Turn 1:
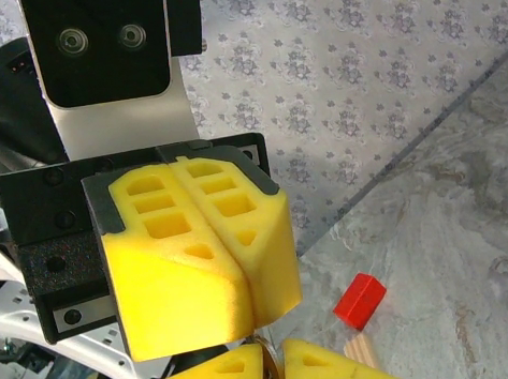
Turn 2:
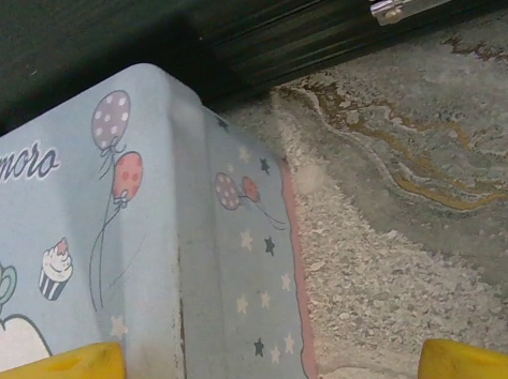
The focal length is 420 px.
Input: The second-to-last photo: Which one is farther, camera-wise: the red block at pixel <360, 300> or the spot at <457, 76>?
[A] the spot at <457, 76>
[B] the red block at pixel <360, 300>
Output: A
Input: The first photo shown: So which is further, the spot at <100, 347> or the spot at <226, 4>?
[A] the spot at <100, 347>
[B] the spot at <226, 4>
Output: B
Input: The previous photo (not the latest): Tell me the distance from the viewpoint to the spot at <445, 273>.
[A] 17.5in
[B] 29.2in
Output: A
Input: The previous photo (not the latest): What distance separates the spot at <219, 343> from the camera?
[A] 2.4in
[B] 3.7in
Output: B
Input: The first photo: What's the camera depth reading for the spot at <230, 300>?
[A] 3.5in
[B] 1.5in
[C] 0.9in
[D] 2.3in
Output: A
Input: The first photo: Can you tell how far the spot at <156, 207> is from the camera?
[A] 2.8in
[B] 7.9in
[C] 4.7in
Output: C
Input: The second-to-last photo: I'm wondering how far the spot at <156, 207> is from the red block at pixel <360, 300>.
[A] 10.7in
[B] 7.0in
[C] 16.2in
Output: C
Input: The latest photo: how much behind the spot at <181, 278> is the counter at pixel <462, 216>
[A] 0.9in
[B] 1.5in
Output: B
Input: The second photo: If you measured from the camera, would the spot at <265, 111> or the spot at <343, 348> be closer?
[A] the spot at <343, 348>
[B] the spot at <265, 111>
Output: A
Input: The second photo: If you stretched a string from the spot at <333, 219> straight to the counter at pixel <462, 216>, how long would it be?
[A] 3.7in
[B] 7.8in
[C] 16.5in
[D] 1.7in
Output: D
